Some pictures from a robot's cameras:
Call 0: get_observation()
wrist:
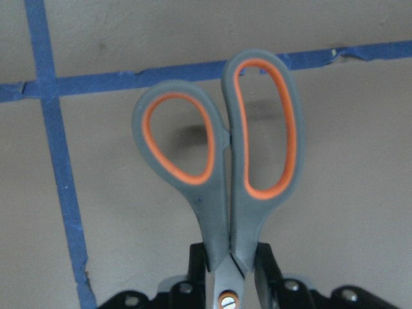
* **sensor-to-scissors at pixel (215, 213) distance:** 13.3 centimetres
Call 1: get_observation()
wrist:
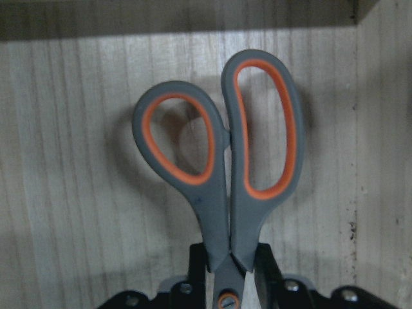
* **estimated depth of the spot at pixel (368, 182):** 16.3 centimetres
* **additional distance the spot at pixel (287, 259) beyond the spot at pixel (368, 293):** 6.8 centimetres
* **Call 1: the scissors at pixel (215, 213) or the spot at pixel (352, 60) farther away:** the spot at pixel (352, 60)
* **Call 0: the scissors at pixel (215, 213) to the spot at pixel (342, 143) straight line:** 10.3 centimetres
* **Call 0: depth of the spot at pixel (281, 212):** 19.0 centimetres
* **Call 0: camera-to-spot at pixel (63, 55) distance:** 16.3 centimetres
